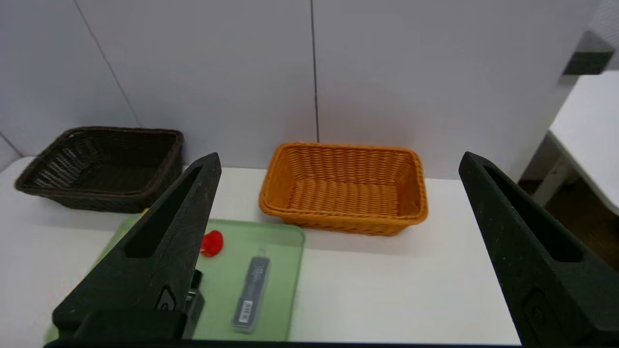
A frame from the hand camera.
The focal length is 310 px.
Q: What distance is the spot at pixel (404, 96) from the camera at? Answer in a sentence.
A: I'd say 565 millimeters.
Q: Quick sanity check: the spot at pixel (127, 184) more than 350 millimeters out from the camera? Write 1 for yes and 0 for no.
A: 1
Q: depth from camera for the spot at pixel (359, 93)
Tell me briefly.
A: Maybe 572 millimeters.
Q: Which is more close to camera, the spot at pixel (58, 51) or the spot at pixel (329, 330)? Tell me briefly.
A: The spot at pixel (329, 330), it seems.
Q: Let me know the depth of the spot at pixel (537, 169). Tell me briefly.
A: Maybe 1049 millimeters.
Q: Compute the norm of the vector from the spot at pixel (404, 96) to the spot at pixel (557, 312). Tell me briefly.
A: 538 millimeters or so.
